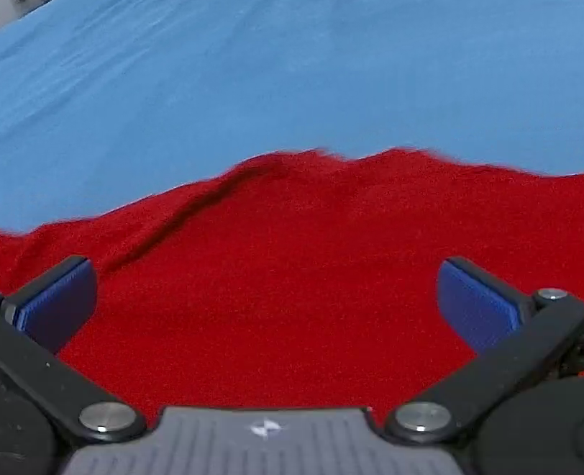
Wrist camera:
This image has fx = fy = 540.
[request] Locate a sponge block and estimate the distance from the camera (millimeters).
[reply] I can't see the sponge block here.
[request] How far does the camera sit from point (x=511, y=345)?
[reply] 78 millimetres
